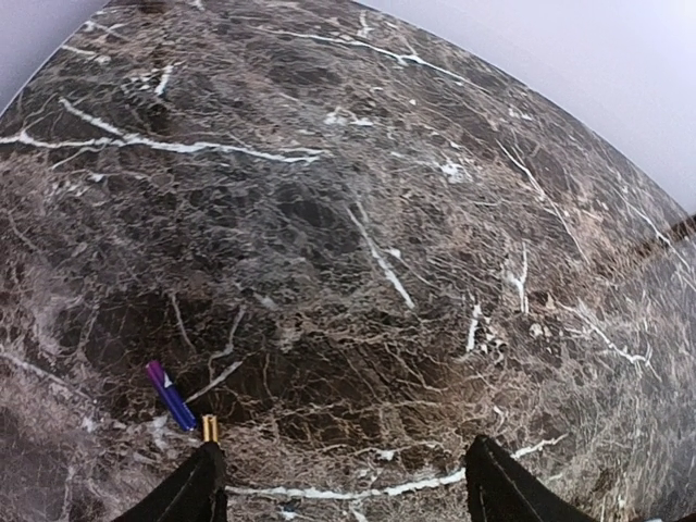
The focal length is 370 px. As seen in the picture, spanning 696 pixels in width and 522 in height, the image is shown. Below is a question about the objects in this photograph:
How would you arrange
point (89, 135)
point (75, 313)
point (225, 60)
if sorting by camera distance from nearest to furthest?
point (75, 313), point (89, 135), point (225, 60)

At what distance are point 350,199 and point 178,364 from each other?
0.165 m

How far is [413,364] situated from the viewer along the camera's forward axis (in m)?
0.240

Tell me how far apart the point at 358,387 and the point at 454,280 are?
0.113 m

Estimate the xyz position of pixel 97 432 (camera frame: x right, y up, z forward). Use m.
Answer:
(-0.136, -0.095, 0.164)

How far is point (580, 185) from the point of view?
0.399 meters

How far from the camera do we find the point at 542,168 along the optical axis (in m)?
0.379

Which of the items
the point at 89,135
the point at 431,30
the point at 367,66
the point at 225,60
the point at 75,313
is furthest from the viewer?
the point at 431,30

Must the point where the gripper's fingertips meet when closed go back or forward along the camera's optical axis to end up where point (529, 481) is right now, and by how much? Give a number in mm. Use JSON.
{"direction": "back", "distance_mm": 28}

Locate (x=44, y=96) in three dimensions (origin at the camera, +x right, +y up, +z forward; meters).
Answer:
(-0.250, 0.141, 0.225)

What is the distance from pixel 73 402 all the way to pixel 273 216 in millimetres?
176

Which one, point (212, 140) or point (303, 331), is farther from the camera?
point (212, 140)

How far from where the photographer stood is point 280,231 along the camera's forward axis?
0.246 m

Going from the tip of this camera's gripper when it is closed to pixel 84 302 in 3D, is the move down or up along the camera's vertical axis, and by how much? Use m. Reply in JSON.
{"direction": "up", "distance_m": 0.030}

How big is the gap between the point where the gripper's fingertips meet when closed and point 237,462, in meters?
0.124

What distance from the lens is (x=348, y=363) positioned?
0.744 ft

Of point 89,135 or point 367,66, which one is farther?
point 367,66

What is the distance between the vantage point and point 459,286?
0.276 meters

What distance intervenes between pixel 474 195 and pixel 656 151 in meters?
0.535

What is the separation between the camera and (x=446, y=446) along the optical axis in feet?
0.735

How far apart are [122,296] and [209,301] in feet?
0.180

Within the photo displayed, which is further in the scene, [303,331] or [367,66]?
[367,66]

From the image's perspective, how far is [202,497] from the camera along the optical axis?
75 mm

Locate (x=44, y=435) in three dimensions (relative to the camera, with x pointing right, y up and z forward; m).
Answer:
(-0.169, -0.099, 0.151)

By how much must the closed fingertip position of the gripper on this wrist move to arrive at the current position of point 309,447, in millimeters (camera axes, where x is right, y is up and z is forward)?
(-20, -54, 107)

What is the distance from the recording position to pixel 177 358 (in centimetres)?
19.6

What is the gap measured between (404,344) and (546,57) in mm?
482
